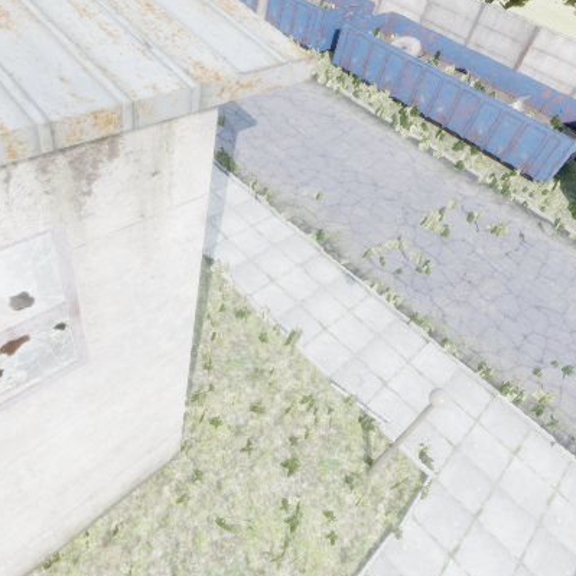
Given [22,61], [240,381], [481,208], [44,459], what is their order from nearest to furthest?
[22,61] < [44,459] < [240,381] < [481,208]

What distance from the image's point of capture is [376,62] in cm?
2153

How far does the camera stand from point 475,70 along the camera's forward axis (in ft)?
74.5

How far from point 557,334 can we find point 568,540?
5.82 m

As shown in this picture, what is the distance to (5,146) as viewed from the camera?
89.3 inches

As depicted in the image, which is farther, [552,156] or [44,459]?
[552,156]

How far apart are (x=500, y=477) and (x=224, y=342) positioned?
681 cm

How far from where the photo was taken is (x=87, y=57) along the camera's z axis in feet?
9.09

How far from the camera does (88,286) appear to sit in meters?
4.09

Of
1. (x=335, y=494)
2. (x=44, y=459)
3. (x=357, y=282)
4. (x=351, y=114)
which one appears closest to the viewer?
(x=44, y=459)

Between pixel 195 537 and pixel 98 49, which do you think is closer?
pixel 98 49

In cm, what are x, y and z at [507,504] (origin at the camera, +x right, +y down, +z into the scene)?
(459, 450, 1032)

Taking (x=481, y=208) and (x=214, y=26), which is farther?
(x=481, y=208)

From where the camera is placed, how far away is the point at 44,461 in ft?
18.4

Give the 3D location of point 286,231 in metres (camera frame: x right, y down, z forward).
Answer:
(-0.07, -1.81, 14.35)

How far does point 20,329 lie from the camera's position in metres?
3.92

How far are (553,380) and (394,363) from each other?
4420mm

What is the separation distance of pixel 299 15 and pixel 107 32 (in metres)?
23.8

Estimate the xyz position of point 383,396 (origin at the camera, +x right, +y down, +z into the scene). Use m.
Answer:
(2.24, 2.52, 11.33)

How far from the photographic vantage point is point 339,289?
13263mm

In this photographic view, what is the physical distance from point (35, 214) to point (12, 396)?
88.4 inches

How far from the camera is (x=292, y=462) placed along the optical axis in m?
9.50

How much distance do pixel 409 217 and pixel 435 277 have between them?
110 inches
